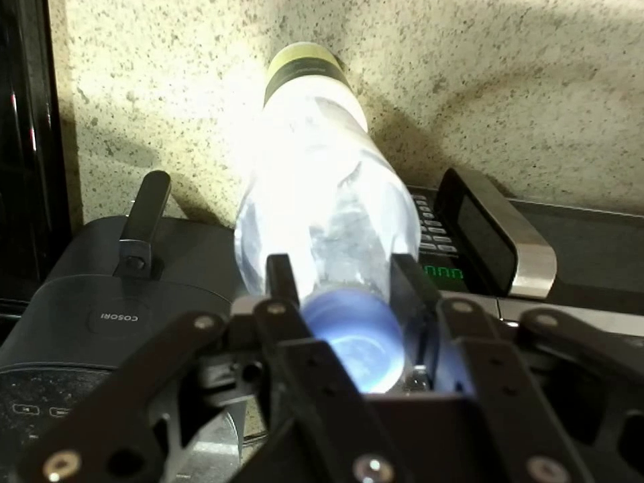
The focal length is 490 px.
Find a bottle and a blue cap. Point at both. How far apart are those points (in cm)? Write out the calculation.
Bottle: pixel (327, 208), depth ≈ 17.9 cm
Blue cap: pixel (348, 317), depth ≈ 15.0 cm
Offset in the image plane ≈ 3.5 cm
Depth offset = 17.9 - 15.0 = 2.9 cm
Straight-line distance = sqrt(offset in the image plane^2 + depth offset^2) = sqrt(3.5^2 + 2.9^2) = 4.5 cm
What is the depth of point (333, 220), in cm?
17.7
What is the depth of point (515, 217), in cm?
44.1
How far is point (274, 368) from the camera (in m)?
0.099
